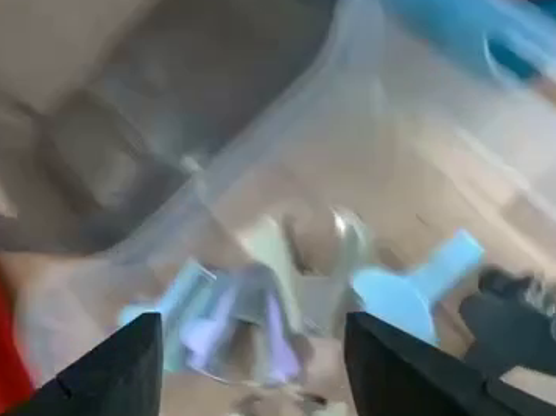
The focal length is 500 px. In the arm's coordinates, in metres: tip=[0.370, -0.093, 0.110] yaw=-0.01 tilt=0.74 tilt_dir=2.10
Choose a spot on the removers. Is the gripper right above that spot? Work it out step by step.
Removers: pixel (282, 331)
Spot straight below the gripper: (359, 353)
Offset right in the picture ~ -0.027 m
Offset up in the picture ~ 0.010 m
Picture right, in the arm's axes = (cos(yaw), sin(yaw)) = (cos(-0.01), sin(-0.01)) = (1.000, -0.010)
Picture up, in the arm's axes = (-sin(yaw), cos(yaw)) = (0.010, 1.000)
Move = offset right * picture right + offset up * picture up = -0.027 * (1.000, -0.010) + 0.010 * (0.010, 1.000) = (-0.027, 0.010) m
Target = tip + move = (0.370, -0.093) + (-0.027, 0.010) = (0.343, -0.083) m
Distance to move = sqrt((-0.027)**2 + 0.010**2) = 0.029 m
Lined up (within 0.02 m)? 0.029 >= 0.02, so no
